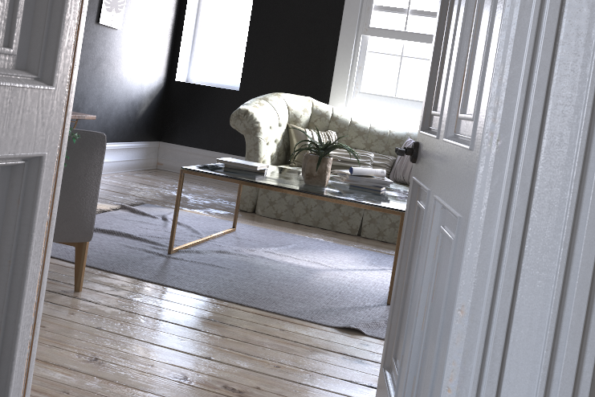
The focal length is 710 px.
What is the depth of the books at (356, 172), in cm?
501.4
